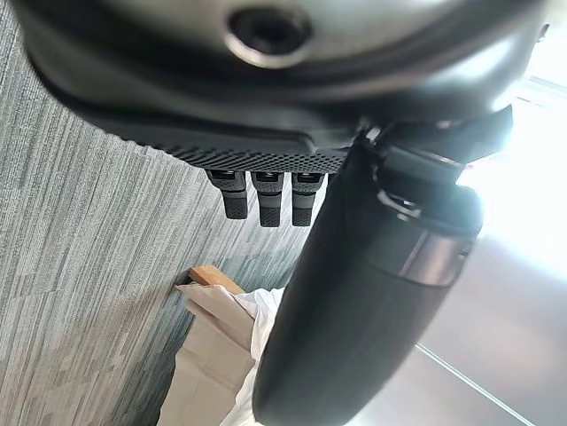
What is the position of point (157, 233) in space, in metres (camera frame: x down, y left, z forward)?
(0.039, 0.509, 0.980)

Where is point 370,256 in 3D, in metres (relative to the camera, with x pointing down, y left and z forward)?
(0.007, -0.016, 0.057)

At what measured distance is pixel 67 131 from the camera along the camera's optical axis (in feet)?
1.949

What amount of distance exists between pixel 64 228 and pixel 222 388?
0.862m

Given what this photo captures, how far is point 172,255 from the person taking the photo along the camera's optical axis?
1107mm

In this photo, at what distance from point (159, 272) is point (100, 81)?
3.937 feet

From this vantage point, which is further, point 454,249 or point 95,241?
point 95,241

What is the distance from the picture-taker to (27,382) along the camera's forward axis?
86.8cm

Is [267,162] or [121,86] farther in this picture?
[267,162]

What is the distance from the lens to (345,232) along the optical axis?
0.197ft

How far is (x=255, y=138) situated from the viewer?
2.46 inches

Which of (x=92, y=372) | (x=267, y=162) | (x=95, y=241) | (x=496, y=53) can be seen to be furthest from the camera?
(x=92, y=372)

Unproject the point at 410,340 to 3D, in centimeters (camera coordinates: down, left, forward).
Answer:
(2.8, -2.8, 6.5)

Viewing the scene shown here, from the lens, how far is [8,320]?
711 millimetres

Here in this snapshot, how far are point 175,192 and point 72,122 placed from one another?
380mm

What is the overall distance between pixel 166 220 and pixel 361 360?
1.042m

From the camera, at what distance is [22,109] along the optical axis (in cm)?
51.1

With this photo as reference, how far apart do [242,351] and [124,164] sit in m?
0.802

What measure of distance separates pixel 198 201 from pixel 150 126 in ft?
3.471

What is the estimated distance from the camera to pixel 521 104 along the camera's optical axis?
1880 mm

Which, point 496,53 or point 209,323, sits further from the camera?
point 209,323

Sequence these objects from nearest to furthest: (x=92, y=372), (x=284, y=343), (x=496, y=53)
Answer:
(x=496, y=53) < (x=284, y=343) < (x=92, y=372)

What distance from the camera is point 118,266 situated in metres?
0.923
